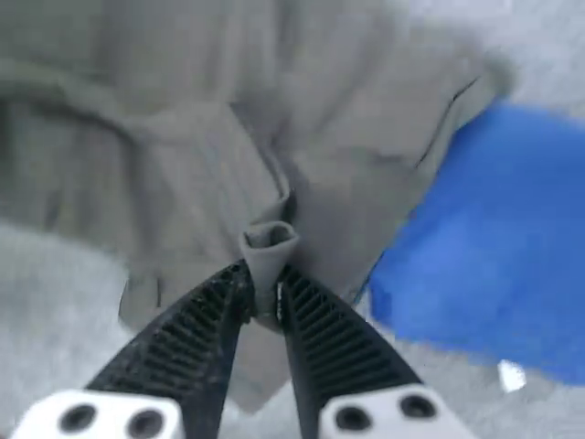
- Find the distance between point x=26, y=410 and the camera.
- 278 mm
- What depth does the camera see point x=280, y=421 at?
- 285 mm
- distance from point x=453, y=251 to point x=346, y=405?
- 172 mm
